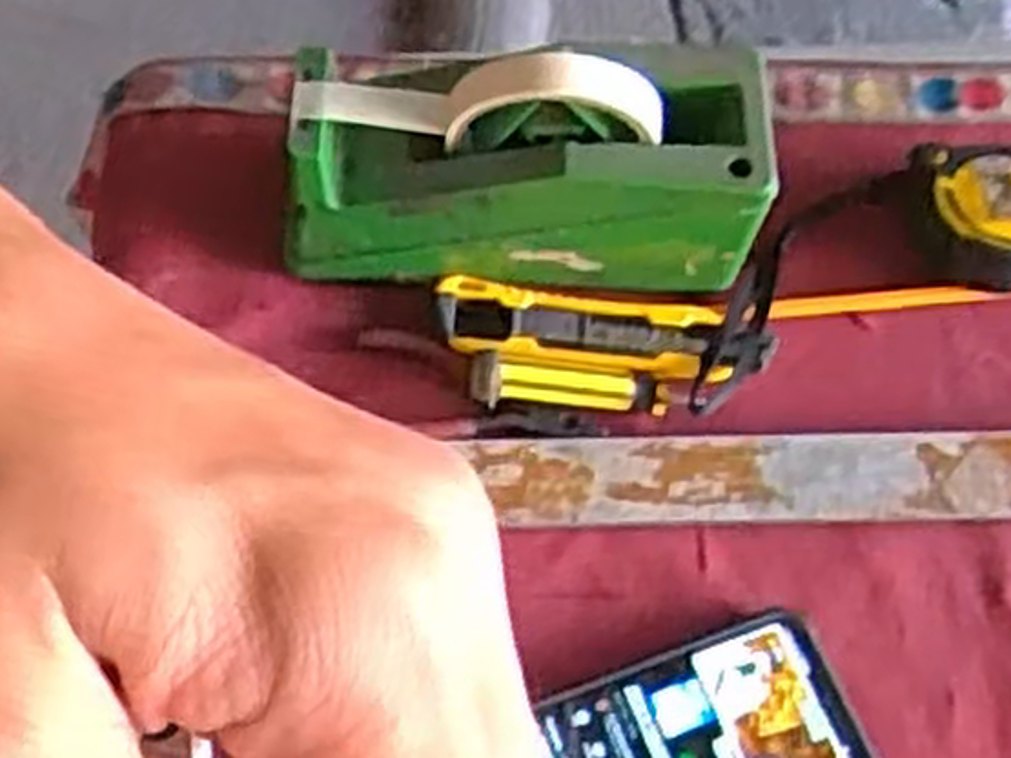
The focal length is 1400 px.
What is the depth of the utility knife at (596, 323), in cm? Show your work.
Edges: (436, 310), (710, 341)
Physical size across the line of sight ≈ 12.2 cm
Size in pixels = √((710 - 436)² + (341 - 310)²) = 276 px
Depth = focal length × physical size / size in pixels = 1400 × 12.2 / 276 = 61.9 cm
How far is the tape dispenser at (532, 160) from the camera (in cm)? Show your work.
Edges: (286, 154), (779, 174)
Physical size across the line of sight ≈ 21.2 cm
Size in pixels = √((779 - 286)² + (174 - 154)²) = 493 px
Depth = focal length × physical size / size in pixels = 1400 × 21.2 / 493 = 60.2 cm
